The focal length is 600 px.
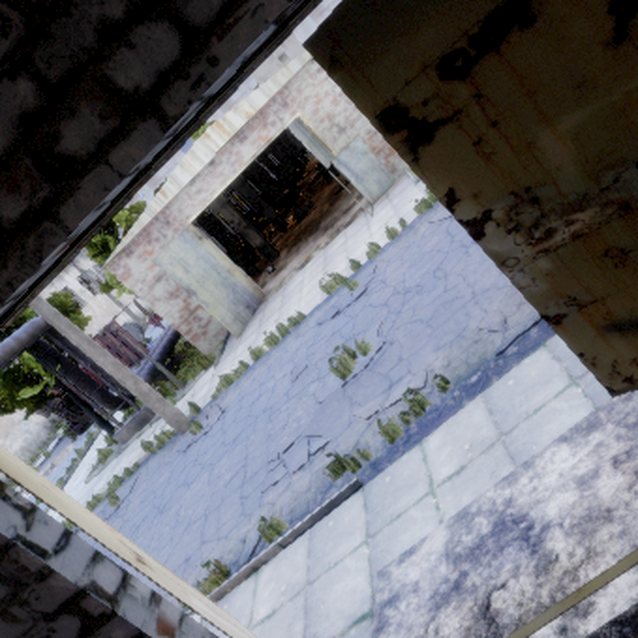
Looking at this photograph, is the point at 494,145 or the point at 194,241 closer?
the point at 494,145

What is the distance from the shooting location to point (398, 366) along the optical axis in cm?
988

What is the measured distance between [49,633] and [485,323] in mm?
6509

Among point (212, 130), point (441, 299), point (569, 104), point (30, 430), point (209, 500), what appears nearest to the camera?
point (569, 104)

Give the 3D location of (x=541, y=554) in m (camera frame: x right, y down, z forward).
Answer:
(1.77, 1.85, 4.71)

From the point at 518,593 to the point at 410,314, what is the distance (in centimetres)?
695

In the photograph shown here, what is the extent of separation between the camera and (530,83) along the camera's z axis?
370cm

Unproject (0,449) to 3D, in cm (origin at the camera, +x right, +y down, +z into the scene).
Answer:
(-284, 116, 565)

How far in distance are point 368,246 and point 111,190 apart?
1329 centimetres

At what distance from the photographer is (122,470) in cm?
1997

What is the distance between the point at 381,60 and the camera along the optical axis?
3.98 metres

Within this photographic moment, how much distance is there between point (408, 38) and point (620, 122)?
146cm

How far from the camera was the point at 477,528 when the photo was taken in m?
5.73

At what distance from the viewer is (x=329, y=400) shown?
10.9 meters

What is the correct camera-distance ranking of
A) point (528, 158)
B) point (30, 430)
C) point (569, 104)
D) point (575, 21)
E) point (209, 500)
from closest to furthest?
point (575, 21), point (569, 104), point (528, 158), point (209, 500), point (30, 430)

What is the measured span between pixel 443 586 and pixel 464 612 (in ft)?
1.70

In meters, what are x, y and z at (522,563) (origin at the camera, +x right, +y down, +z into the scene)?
(1.65, 1.95, 4.80)

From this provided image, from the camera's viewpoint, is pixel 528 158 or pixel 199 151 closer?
pixel 528 158

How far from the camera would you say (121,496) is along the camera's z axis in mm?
17497

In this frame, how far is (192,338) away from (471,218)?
20244mm

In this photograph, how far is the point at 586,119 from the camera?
146 inches

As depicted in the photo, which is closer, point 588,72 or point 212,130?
point 588,72

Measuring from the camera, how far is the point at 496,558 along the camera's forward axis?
5131mm
